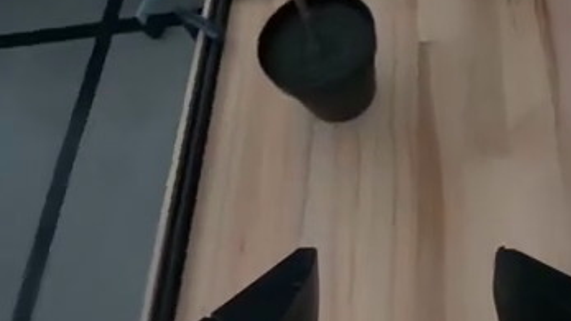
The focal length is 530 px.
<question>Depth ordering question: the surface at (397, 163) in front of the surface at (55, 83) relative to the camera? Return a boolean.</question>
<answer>True</answer>
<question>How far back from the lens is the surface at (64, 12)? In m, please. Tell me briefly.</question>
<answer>From the viewpoint of this photo, the surface at (64, 12) is 2.31 m away.</answer>
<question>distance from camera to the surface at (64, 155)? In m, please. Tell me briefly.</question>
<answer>The range from the camera to the surface at (64, 155) is 1.93 m.</answer>
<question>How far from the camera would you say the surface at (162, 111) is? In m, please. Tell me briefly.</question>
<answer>Relative to the camera, the surface at (162, 111) sits at a depth of 1.88 m.</answer>
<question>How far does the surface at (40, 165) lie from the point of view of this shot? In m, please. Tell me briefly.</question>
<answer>The surface at (40, 165) appears at a camera distance of 1.95 m.</answer>
